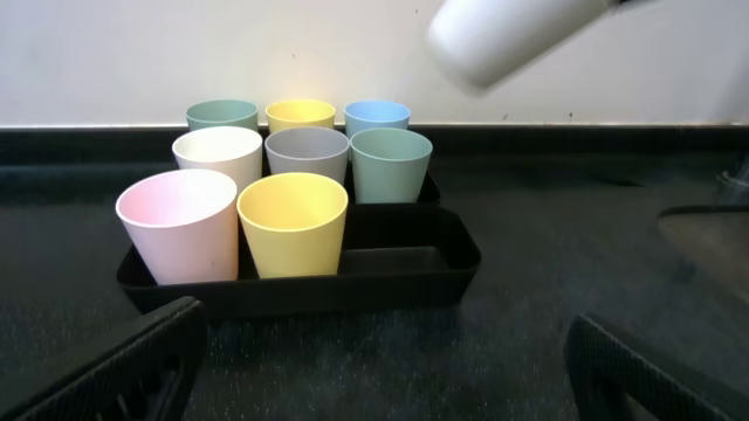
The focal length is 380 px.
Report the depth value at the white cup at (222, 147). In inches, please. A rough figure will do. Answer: 14
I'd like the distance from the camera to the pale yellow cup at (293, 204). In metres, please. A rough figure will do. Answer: 0.29
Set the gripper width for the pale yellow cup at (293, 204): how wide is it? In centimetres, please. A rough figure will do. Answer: 6
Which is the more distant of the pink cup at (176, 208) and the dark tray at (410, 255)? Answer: dark tray
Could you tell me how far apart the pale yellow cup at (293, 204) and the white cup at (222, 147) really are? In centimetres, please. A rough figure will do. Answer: 11
